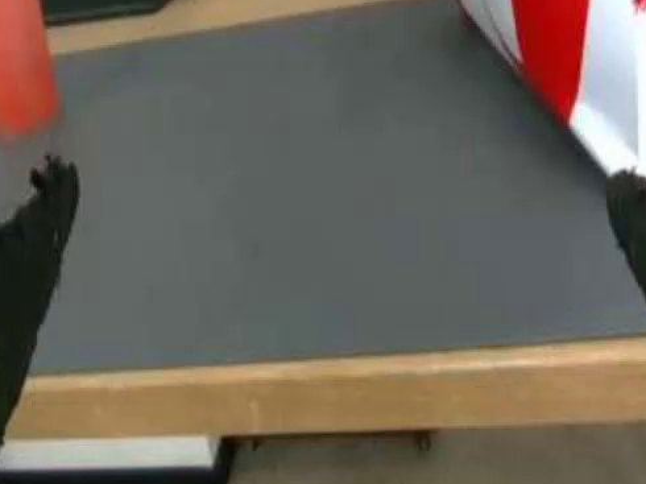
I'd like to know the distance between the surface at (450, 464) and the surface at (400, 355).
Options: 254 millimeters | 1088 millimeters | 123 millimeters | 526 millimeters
1088 millimeters
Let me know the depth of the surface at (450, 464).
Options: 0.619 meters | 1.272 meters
1.272 meters
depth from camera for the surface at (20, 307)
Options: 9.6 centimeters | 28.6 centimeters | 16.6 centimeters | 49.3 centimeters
9.6 centimeters
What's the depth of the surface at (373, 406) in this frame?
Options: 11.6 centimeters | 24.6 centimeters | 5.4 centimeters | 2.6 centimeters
24.6 centimeters
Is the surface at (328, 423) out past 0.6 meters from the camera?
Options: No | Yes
No
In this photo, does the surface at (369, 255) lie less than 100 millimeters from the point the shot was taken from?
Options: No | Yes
No
